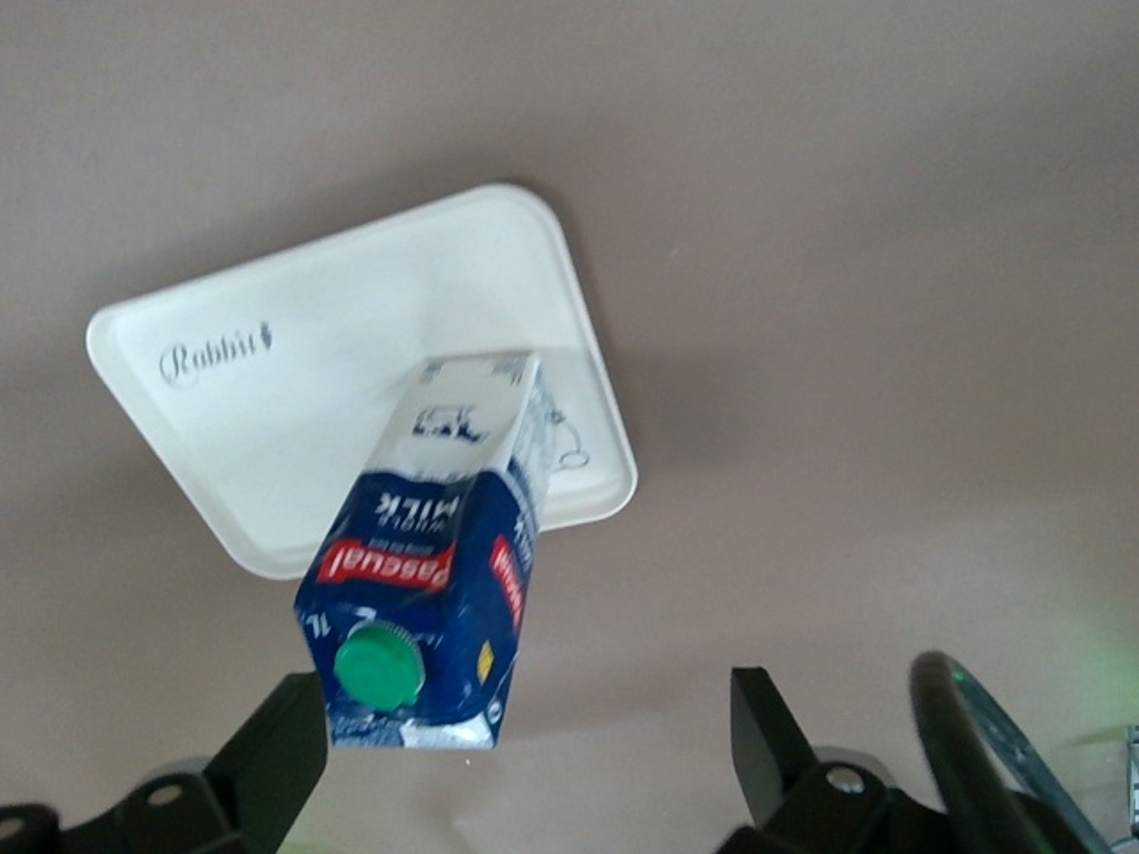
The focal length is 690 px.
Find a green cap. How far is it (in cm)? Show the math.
Location: (378, 668)
Edges: (342, 646), (420, 685)
Apparent size = √((420 − 342)² + (685 − 646)²) = 87 px
Actual size ≈ 3.1 cm
Depth = focal length × actual size / apparent size = 690 × 3.1 / 87 = 24.6 cm
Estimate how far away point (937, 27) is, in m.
0.305
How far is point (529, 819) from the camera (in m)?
0.672
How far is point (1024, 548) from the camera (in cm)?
45.1
